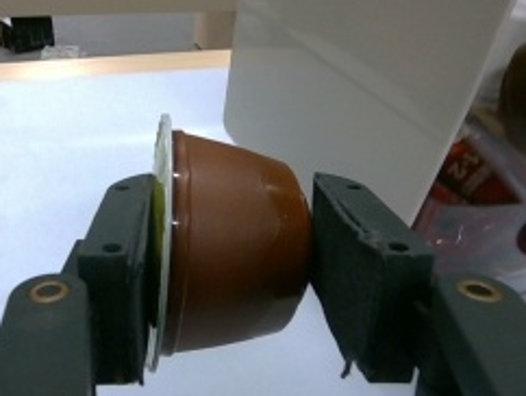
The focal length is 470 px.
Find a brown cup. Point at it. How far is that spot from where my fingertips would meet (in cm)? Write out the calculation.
Where the fingertips would meet: pixel (235, 210), depth ≈ 11.4 cm
Brown cup: pixel (235, 238), depth ≈ 8.7 cm
Ahead = object depth − fingertip depth = 8.7 − 11.4 = -2.7 cm
Right of the fingertips ≈ -0.2 cm
Down from the fingertips ≈ 0.3 cm
Total distance = √(ahead² + right² + down²) = √((-2.7)² + (-0.2)² + 0.3²) = 2.7 cm
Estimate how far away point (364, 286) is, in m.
0.076
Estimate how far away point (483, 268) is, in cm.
19.0
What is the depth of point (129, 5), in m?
1.585
